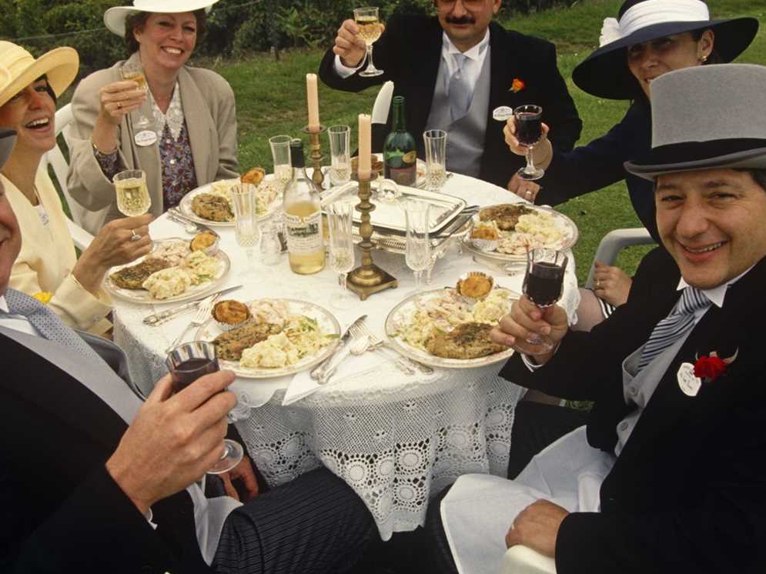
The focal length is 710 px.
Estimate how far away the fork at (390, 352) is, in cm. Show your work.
Opposite edges: (355, 321), (430, 374)
Physical size parallel to the image plane ≈ 33.7 cm
Size in pixels = sqrt((430 - 355)^2 + (374 - 321)^2) = 92 px
Distance = focal length * physical size / size in pixels = 710 * 33.7 / 92 = 260.1 cm
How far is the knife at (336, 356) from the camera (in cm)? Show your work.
Opposite edges: (366, 317), (313, 380)
Physical size parallel to the image plane ≈ 29.5 cm
Size in pixels = sqrt((366 - 313)^2 + (380 - 317)^2) = 82 px
Distance = focal length * physical size / size in pixels = 710 * 29.5 / 82 = 255.4 cm
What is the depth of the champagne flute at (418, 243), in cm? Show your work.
Opposite edges: (417, 199), (418, 285)
Physical size parallel to the image plane ≈ 35.8 cm
Size in pixels = sqrt((418 - 417)^2 + (285 - 199)^2) = 86 px
Distance = focal length * physical size / size in pixels = 710 * 35.8 / 86 = 295.6 cm
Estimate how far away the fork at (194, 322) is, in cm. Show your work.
Opposite edges: (210, 296), (171, 350)
Physical size parallel to the image plane ≈ 26.7 cm
Size in pixels = sqrt((210 - 171)^2 + (350 - 296)^2) = 67 px
Distance = focal length * physical size / size in pixels = 710 * 26.7 / 67 = 282.9 cm
